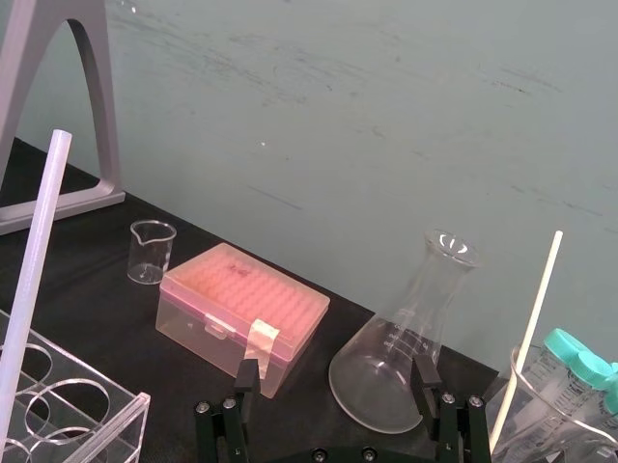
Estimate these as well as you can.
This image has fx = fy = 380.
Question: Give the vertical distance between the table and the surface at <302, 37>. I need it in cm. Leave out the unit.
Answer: 23.7

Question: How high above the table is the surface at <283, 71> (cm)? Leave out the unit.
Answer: 17.9

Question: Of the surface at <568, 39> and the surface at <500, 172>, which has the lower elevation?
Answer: surface at <500, 172>

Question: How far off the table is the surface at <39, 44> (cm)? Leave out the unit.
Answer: 16.8

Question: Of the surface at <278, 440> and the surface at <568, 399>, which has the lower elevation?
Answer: surface at <278, 440>

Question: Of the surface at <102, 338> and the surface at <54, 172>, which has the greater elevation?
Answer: surface at <54, 172>

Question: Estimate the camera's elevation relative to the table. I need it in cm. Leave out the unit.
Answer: 23.6

